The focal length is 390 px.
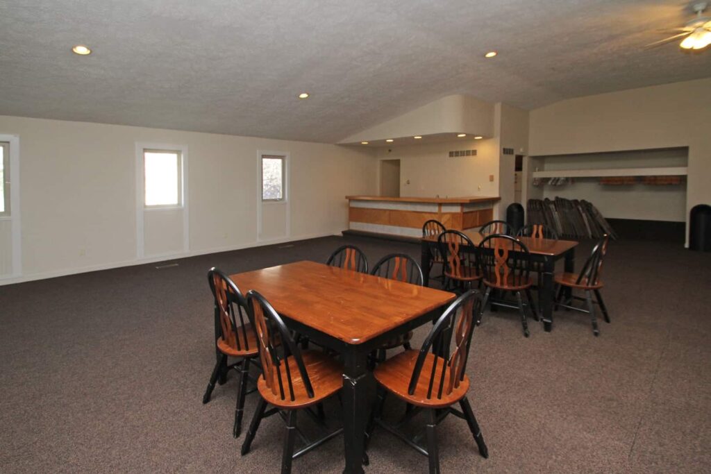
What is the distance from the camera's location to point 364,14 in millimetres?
4285

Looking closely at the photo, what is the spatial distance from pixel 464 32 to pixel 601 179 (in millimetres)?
6457

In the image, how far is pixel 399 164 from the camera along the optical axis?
37.8 ft

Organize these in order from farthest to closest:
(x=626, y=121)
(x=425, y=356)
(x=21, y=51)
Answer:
(x=626, y=121)
(x=21, y=51)
(x=425, y=356)

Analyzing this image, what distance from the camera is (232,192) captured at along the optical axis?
25.8ft

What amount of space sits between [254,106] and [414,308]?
544 cm

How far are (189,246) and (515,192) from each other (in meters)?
7.57

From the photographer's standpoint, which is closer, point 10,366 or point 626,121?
point 10,366

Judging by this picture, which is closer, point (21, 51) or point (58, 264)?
point (21, 51)

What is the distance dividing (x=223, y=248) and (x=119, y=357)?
4.84 metres

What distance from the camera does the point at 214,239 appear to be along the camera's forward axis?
7.66 meters

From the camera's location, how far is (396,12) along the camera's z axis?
4336 millimetres

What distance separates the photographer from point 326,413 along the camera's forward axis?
2.33m

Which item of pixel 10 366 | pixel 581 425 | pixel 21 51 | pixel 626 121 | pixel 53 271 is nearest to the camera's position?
pixel 581 425

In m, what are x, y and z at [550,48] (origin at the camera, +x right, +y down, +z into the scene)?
(2.84, -2.75, 5.75)

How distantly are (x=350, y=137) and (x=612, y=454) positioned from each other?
8.20m

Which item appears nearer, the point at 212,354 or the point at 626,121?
the point at 212,354

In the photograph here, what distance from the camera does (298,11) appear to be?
13.2ft

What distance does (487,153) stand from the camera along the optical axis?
8.78 m

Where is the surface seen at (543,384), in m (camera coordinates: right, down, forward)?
(1.26, 0.99, 2.64)

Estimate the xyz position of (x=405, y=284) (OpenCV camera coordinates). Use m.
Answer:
(0.32, 0.31, 2.53)

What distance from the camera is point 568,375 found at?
2762mm

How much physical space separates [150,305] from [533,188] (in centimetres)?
908
